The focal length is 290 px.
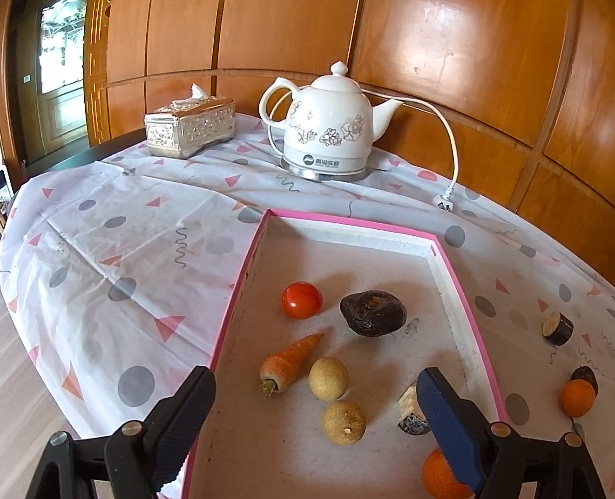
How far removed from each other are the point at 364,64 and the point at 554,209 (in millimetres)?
453

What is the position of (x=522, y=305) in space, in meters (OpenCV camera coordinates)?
(0.265, 0.059, 0.275)

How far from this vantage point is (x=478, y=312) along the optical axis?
9.75 inches

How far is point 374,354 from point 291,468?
0.103m

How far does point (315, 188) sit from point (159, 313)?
27.0cm

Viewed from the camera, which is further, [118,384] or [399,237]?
[399,237]

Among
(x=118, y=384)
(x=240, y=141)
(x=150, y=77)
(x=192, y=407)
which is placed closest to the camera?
(x=192, y=407)

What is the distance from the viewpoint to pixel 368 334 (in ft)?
0.628

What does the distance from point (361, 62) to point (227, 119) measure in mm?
297

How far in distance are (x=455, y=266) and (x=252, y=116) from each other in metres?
0.575

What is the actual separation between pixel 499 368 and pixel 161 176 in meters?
0.520

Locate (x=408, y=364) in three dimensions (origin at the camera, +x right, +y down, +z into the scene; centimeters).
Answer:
(7.6, 8.5, 19.1)

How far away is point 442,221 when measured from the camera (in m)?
0.346

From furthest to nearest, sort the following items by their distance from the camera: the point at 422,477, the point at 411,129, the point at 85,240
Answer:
the point at 411,129, the point at 85,240, the point at 422,477

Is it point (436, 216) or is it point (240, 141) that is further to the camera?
point (240, 141)

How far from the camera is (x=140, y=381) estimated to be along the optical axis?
15.6 centimetres

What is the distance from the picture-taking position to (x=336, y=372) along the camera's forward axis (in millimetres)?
158

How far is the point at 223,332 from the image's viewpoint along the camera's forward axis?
16.9cm

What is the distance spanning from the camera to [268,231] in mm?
298

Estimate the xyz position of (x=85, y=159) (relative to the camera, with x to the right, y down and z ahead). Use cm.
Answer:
(-53.2, -24.0, 51.4)

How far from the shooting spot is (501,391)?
0.176 m

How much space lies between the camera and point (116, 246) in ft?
0.883

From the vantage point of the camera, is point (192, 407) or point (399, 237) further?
point (399, 237)
